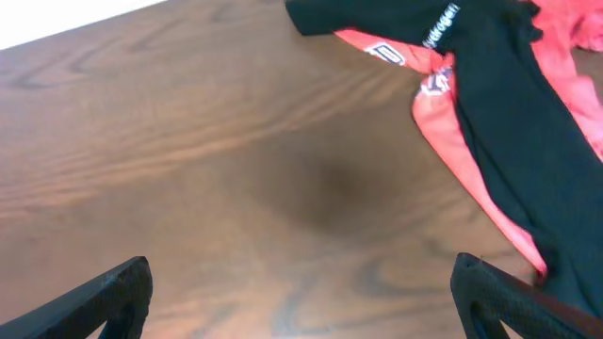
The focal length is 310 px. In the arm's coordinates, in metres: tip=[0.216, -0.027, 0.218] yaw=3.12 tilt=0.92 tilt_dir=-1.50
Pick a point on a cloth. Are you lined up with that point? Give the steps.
Cloth: pixel (532, 163)
Going straight down, the gripper lands at: (327, 312)
Offset right in the picture ~ 0.216 m
Offset up in the picture ~ 0.137 m
Picture right, in the arm's axes = (cos(yaw), sin(yaw)) = (cos(3.12), sin(3.12)) = (-1.000, 0.022)
Picture up, in the arm's axes = (-sin(yaw), cos(yaw)) = (-0.022, -1.000)
Move = offset right * picture right + offset up * picture up = 0.216 * (-1.000, 0.022) + 0.137 * (-0.022, -1.000) = (-0.219, -0.132) m
Target = tip + move = (0.216, -0.027) + (-0.219, -0.132) = (-0.003, -0.159) m
Distance to move = sqrt((-0.219)**2 + (-0.132)**2) = 0.256 m
Lined up (within 0.02 m)? 0.256 >= 0.02, so no
